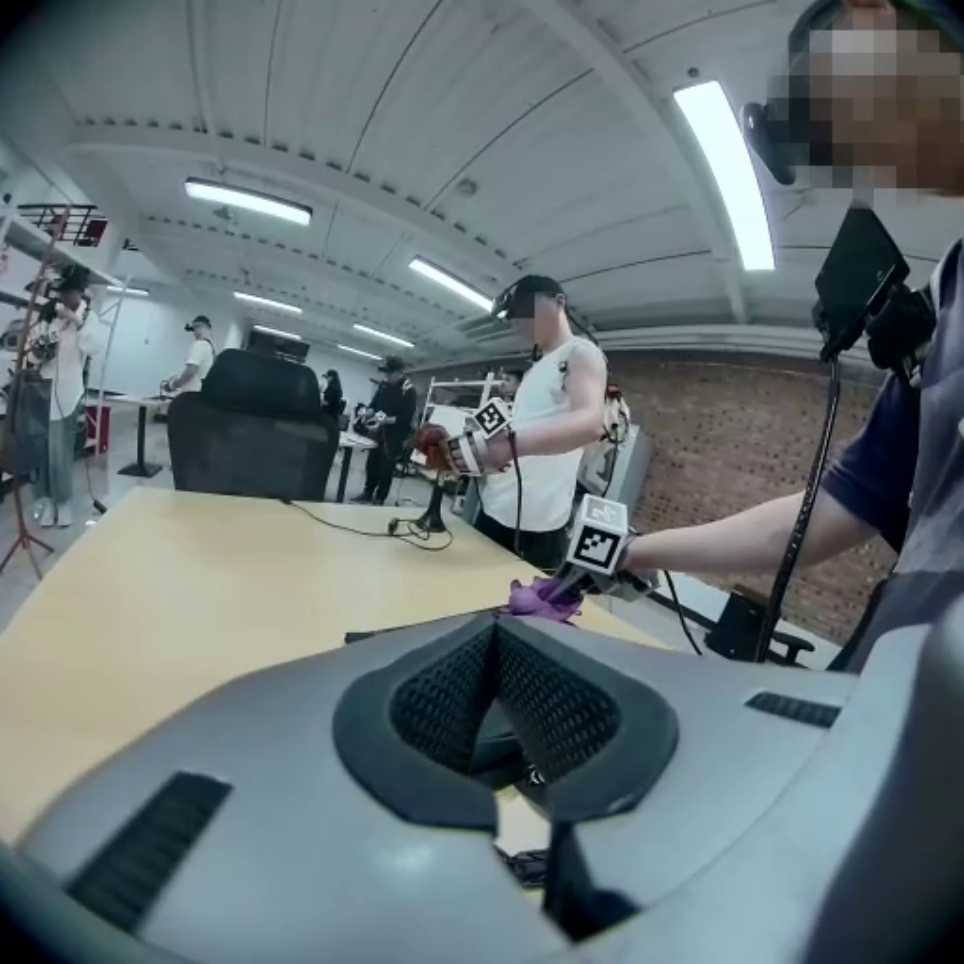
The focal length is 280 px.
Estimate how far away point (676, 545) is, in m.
0.333
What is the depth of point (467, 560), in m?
0.724
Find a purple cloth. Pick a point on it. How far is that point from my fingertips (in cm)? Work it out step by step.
Where the fingertips would meet: at (513, 610), depth ≈ 11.0 cm
Purple cloth: at (526, 601), depth ≈ 46.1 cm
Ahead = object depth - fingertip depth = 46.1 - 11.0 = 35.1 cm
Right of the fingertips ≈ 4.8 cm
Down from the fingertips ≈ 15.4 cm
Straight-line distance = √(ahead² + right² + down²) = √(35.1² + 4.8² + 15.4²) = 38.6 cm
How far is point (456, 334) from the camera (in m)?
4.546
